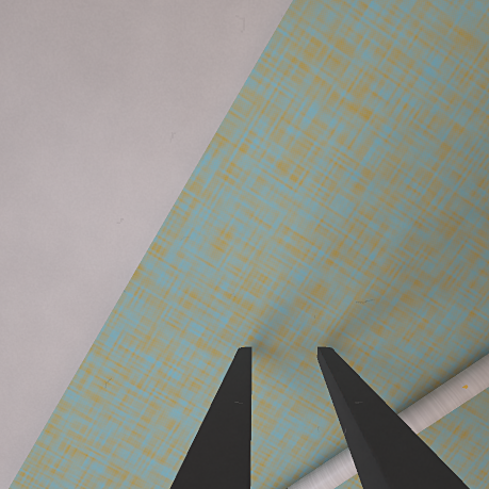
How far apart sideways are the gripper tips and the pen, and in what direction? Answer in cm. About 5.1 cm right, I think.
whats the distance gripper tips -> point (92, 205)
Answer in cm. Point (92, 205) is 8.0 cm away.
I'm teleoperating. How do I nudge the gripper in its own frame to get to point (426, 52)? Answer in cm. I'd say 4.2 cm right, 9.4 cm up and 0.5 cm forward.
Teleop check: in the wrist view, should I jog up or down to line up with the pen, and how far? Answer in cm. 1.4 cm down in the tool frame.
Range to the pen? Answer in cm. 11.2 cm or so.
